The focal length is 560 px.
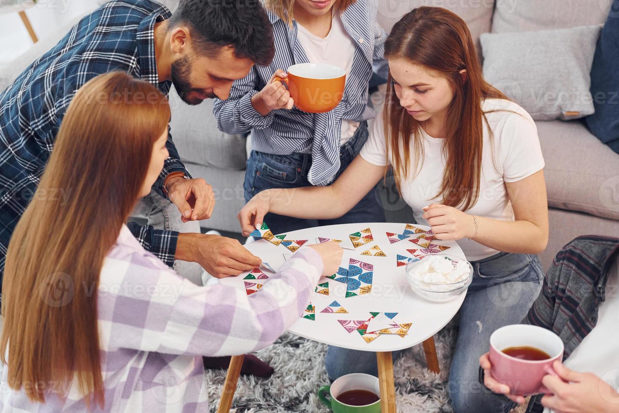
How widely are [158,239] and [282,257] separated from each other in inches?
12.6

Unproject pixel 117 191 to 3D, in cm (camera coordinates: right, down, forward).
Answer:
(-32, -2, 93)

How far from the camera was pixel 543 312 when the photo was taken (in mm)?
1264

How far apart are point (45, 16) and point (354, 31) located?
2.71 m

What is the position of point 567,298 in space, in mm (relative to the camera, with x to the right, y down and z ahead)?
(547, 194, 1186)

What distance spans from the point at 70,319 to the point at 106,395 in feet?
0.63

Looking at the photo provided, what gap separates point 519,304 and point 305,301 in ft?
2.57

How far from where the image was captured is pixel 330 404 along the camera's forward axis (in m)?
1.54

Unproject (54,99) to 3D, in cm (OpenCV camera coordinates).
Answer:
(-57, -24, 125)

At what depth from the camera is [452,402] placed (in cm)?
163

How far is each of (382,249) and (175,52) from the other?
2.35ft

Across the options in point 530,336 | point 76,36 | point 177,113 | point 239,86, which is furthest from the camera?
point 177,113

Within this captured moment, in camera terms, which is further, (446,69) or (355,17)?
(355,17)

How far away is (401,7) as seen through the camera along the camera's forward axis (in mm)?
2463

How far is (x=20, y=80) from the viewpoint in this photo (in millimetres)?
1362

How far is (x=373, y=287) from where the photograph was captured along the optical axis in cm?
130

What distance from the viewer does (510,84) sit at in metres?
2.26

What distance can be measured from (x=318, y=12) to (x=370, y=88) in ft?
2.51

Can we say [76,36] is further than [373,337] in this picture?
Yes

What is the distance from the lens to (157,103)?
96 cm

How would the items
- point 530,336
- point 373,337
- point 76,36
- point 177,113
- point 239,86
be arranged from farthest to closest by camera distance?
point 177,113, point 239,86, point 76,36, point 373,337, point 530,336

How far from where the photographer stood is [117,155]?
0.92 metres

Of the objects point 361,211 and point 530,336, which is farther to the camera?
point 361,211
